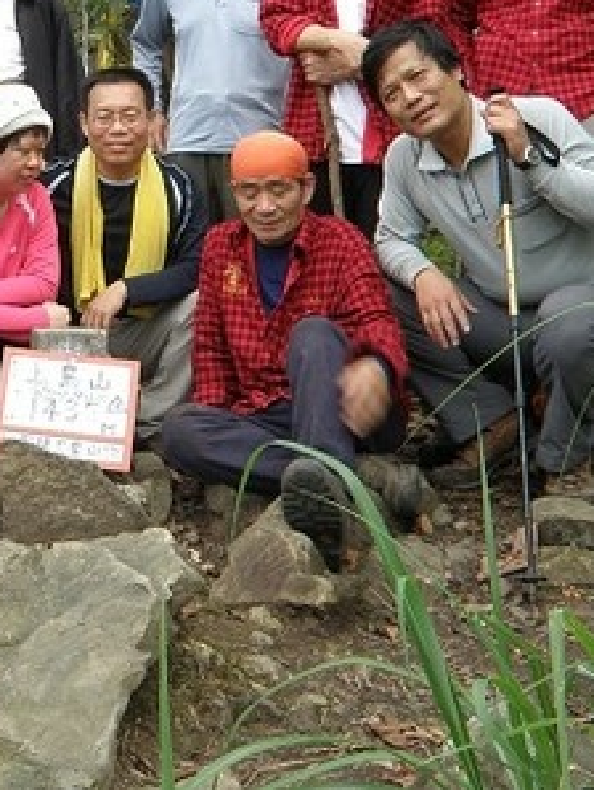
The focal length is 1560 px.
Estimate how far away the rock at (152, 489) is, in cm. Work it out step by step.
Edge pixels: (135, 451), (167, 520)
Real span: about 22.5 cm
Apparent span = sqrt((167 - 135)^2 + (520 - 451)^2) = 76 px
Distance from the camera = focal length * real span / apparent span = 1560 * 22.5 / 76 = 461.8 cm
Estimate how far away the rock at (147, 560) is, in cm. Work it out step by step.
Edge pixels: (98, 538), (180, 609)
Real span: about 24.8 cm
Apparent span = sqrt((180 - 98)^2 + (609 - 538)^2) = 108 px
Distance from the camera = focal length * real span / apparent span = 1560 * 24.8 / 108 = 358.2 cm
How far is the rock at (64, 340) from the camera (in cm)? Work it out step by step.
Edge pixels: (30, 338), (108, 343)
Real span: about 23.8 cm
Apparent span = sqrt((108 - 30)^2 + (343 - 338)^2) = 78 px
Distance from the camera = focal length * real span / apparent span = 1560 * 23.8 / 78 = 476.0 cm
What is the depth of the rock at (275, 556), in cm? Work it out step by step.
Edge pixels: (213, 584), (339, 583)
Real span: about 31.0 cm
Apparent span = sqrt((339 - 213)^2 + (584 - 583)^2) = 126 px
Distance from the camera = focal length * real span / apparent span = 1560 * 31.0 / 126 = 383.8 cm
